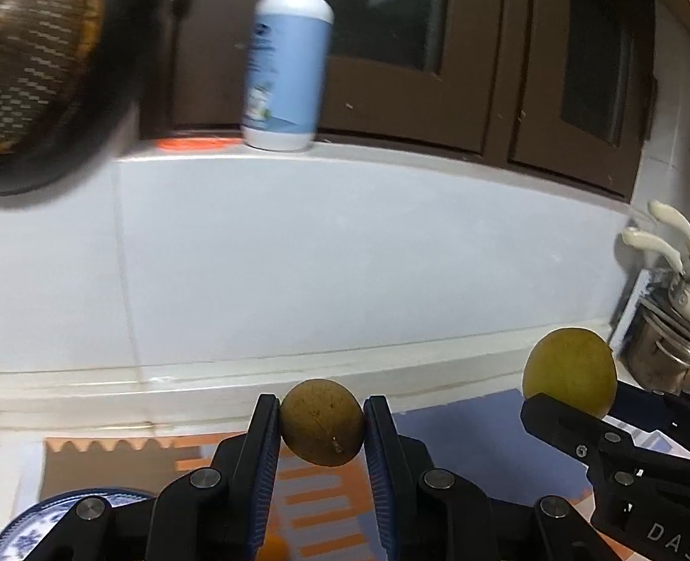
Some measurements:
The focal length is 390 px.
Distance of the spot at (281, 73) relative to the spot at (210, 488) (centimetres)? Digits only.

27.3

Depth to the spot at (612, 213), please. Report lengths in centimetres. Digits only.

45.2

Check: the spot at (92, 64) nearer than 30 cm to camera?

Yes

